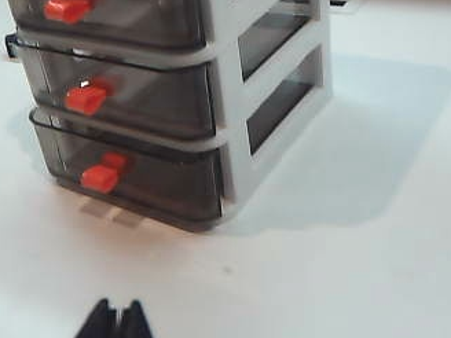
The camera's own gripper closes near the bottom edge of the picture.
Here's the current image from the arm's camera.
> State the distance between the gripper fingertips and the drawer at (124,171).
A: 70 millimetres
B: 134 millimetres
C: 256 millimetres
C
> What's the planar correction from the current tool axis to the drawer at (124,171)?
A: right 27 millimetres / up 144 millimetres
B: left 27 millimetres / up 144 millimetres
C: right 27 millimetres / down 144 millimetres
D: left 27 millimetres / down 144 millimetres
D
